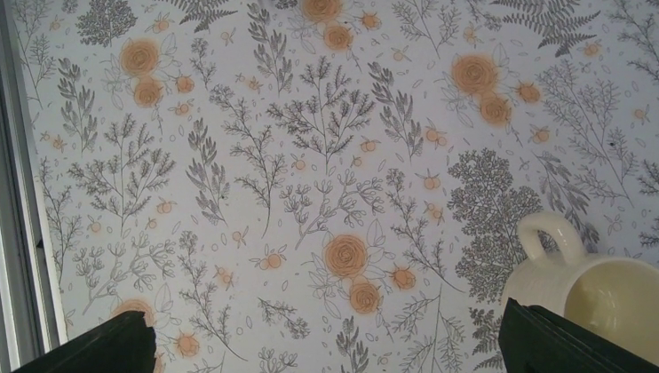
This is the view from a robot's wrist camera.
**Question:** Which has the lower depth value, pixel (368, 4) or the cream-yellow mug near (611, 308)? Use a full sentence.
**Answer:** For pixel (368, 4) versus the cream-yellow mug near (611, 308), closer to the camera is the cream-yellow mug near (611, 308).

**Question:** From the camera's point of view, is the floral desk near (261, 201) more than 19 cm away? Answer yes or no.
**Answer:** Yes.

